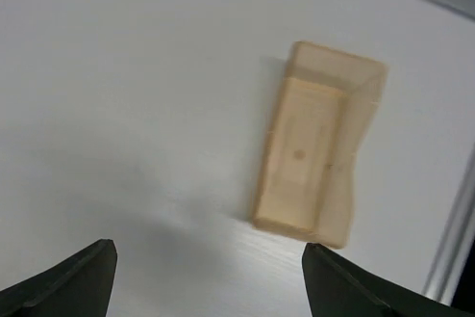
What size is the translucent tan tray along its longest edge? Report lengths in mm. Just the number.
187
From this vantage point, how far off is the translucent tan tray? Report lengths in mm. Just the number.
373
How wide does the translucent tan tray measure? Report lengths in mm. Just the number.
89
